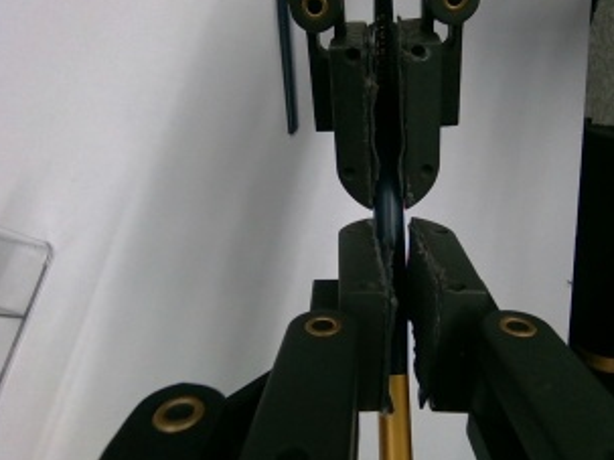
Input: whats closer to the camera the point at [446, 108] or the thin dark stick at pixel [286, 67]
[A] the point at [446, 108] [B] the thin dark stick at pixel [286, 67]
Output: A
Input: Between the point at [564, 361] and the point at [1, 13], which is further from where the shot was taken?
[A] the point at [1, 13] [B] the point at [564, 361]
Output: A
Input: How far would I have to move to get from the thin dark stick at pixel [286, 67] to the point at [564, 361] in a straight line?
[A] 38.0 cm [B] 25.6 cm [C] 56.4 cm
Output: B
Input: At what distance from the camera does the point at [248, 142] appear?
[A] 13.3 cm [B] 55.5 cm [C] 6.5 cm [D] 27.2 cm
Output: D
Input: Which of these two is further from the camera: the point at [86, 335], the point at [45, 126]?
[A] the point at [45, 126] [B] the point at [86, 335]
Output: A
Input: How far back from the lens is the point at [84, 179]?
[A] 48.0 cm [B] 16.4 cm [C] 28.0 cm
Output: C
